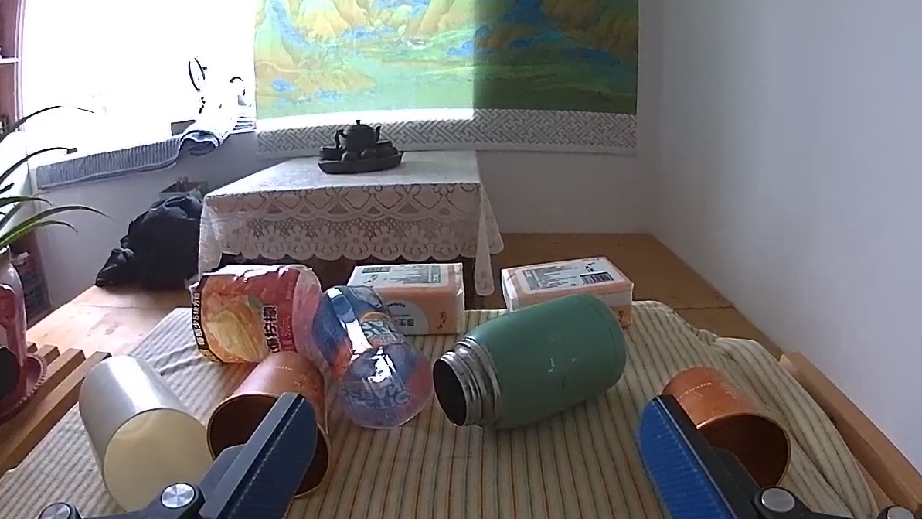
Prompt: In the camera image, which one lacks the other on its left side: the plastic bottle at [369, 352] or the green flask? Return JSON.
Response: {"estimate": "the plastic bottle"}

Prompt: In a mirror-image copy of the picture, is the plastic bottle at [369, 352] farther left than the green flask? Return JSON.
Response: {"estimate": "no"}

